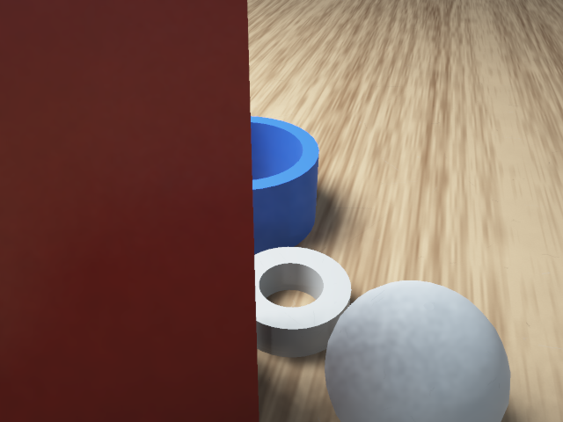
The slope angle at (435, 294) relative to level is 15 deg.
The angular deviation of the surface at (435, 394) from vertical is 40 deg.
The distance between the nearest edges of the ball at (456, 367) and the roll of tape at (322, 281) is 0.6 inches.
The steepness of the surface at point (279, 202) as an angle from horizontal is 90 deg.
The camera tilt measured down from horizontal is 35 deg.
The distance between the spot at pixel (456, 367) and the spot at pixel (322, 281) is 4.0 inches.
